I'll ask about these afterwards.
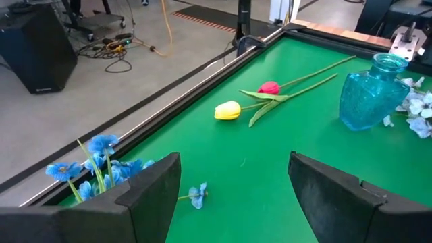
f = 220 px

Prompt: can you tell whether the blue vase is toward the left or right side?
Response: Right

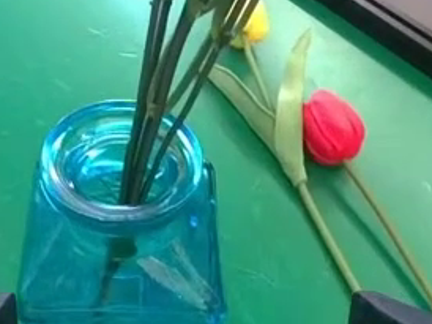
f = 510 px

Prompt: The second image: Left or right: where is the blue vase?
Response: Left

